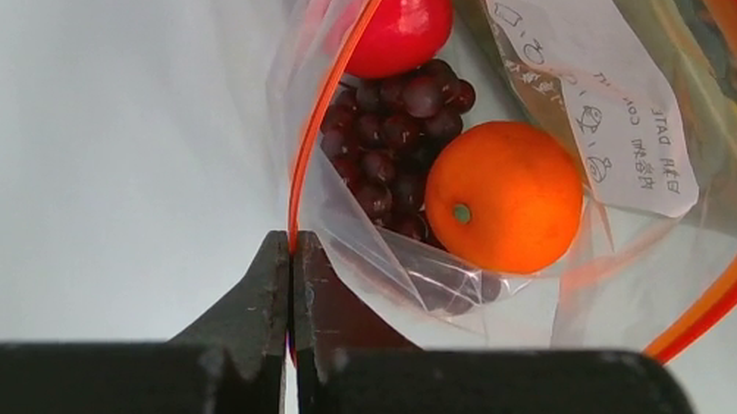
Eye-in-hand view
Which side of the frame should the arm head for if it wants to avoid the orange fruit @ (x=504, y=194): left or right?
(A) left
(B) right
(A)
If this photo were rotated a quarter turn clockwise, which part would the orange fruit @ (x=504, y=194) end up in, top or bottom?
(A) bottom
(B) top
(A)
